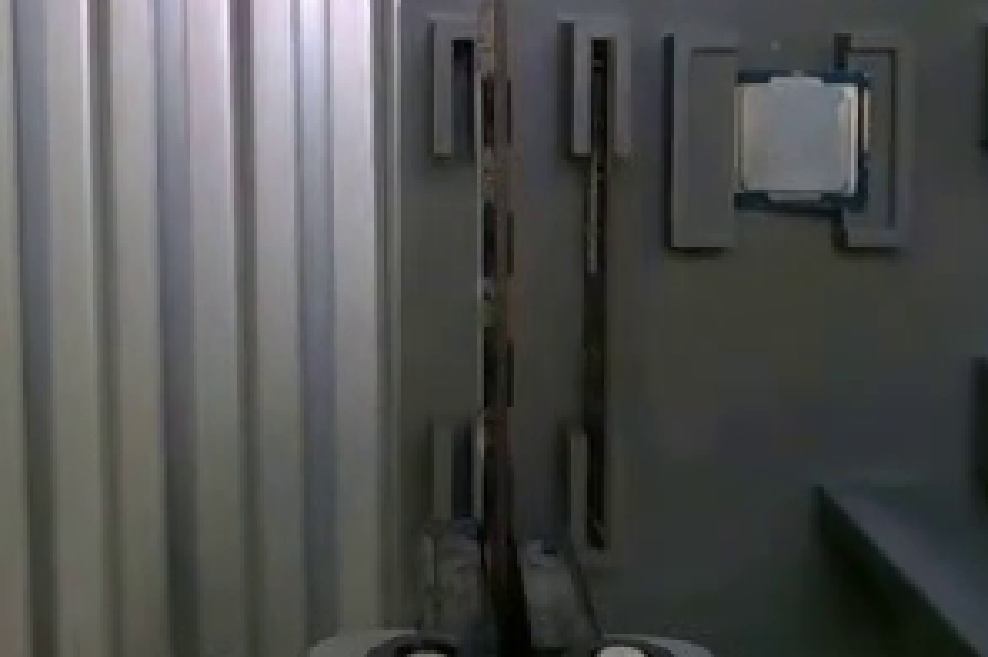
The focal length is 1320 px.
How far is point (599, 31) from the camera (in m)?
0.338
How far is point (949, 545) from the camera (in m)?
0.327
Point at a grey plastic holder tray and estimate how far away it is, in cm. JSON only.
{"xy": [792, 355], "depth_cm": 36.5}
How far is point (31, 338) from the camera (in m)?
0.372
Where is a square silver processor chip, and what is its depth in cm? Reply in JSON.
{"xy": [802, 121], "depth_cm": 35.2}
